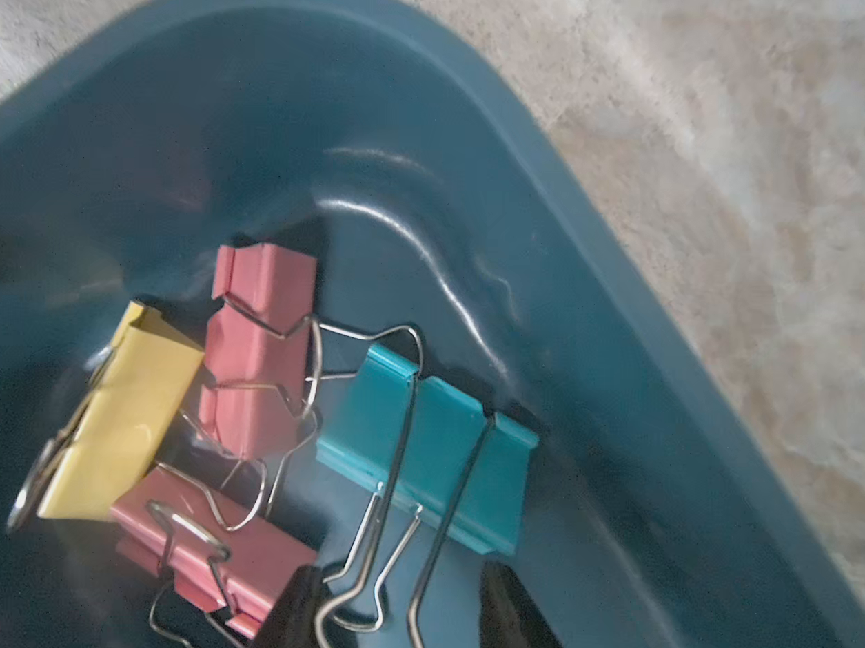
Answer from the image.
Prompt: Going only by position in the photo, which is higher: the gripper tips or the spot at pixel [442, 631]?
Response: the gripper tips

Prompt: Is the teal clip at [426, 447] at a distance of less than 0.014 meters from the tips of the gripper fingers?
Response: no

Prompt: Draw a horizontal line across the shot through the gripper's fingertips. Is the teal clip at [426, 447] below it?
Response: no

